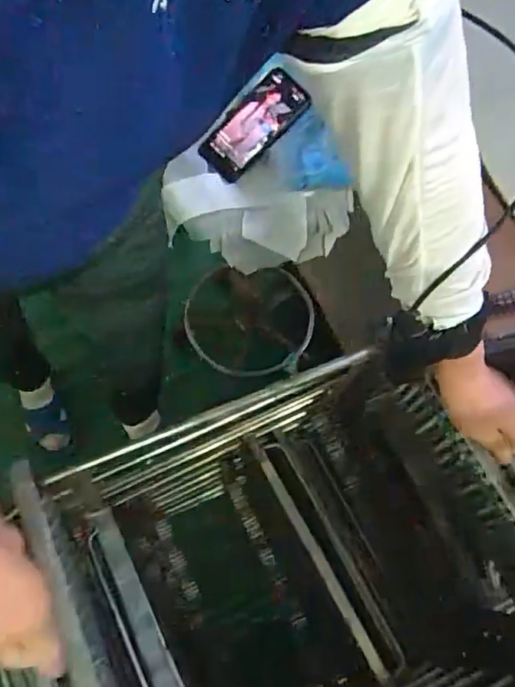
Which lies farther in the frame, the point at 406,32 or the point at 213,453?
the point at 213,453

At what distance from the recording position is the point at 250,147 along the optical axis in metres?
0.800

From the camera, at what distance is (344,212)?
81.6 cm

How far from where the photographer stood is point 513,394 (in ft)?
1.784

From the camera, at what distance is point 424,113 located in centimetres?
34.9

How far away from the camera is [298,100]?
78.6 centimetres

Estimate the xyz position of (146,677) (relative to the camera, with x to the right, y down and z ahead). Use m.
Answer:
(-0.137, 0.411, 0.644)

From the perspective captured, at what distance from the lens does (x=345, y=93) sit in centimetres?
34.0

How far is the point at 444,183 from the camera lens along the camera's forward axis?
40.5cm

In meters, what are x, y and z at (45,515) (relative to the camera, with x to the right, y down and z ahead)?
(-0.195, 0.158, 0.485)

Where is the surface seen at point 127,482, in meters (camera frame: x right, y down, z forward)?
(-0.180, 0.193, 0.739)

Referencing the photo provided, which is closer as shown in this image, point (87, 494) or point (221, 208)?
point (87, 494)

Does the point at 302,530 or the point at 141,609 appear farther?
the point at 302,530

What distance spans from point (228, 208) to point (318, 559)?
20.12 inches

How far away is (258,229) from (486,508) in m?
0.464

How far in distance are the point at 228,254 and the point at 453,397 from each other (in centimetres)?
37.4

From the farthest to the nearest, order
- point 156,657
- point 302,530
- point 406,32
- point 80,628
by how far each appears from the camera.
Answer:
point 302,530, point 156,657, point 80,628, point 406,32

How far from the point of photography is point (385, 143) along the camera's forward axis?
1.218 ft

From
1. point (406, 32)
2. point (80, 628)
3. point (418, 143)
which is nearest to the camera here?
point (406, 32)

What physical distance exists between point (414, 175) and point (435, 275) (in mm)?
102

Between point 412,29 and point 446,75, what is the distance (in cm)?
5.7

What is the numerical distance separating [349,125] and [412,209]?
3.54 inches

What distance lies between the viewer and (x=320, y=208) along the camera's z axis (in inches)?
31.38
